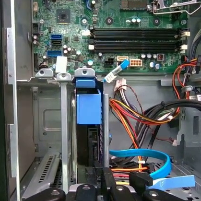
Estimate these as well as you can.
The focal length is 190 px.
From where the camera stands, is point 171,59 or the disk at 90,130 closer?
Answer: the disk at 90,130
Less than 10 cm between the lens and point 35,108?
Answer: no
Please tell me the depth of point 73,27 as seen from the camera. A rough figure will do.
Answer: ~30 cm
